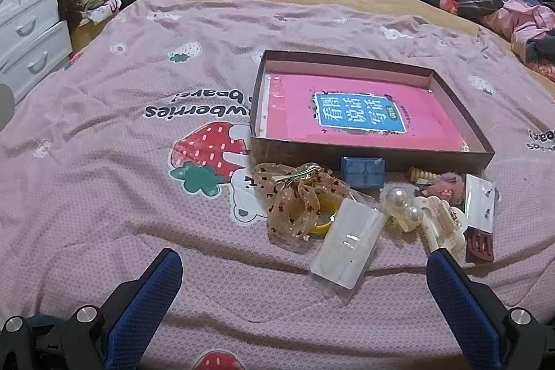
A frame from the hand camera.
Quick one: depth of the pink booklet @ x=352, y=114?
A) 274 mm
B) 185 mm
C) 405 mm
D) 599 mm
C
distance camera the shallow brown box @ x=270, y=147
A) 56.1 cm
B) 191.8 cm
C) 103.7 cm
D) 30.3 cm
D
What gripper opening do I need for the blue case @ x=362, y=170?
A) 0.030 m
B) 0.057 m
A
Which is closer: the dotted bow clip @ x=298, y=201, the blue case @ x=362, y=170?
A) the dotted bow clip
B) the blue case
A
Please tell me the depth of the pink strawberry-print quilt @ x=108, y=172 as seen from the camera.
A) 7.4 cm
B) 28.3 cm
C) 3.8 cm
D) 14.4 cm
B
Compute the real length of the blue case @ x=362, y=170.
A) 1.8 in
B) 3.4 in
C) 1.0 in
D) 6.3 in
A
